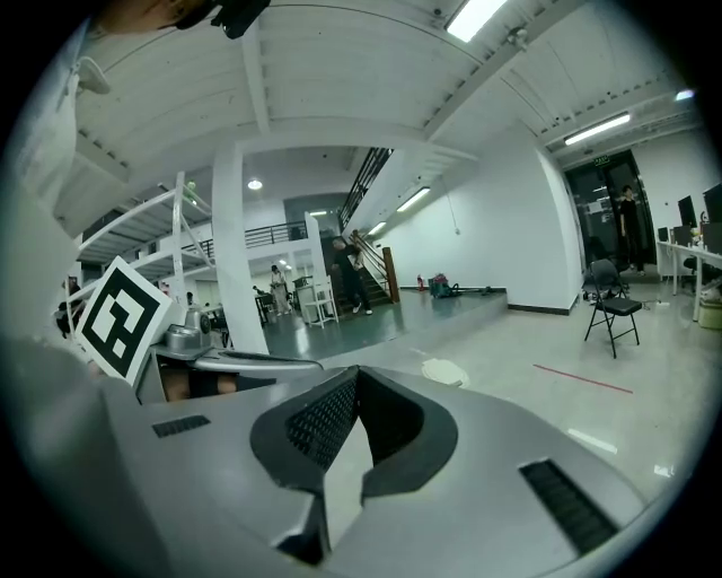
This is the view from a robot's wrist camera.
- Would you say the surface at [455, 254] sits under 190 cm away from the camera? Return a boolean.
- false
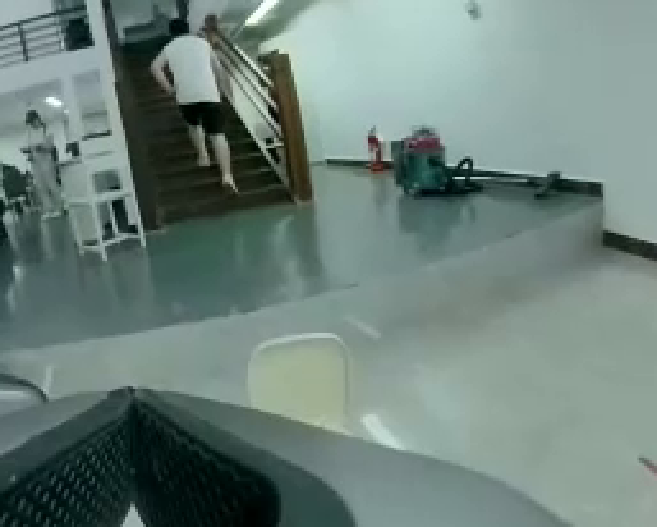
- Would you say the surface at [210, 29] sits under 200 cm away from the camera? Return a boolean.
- false
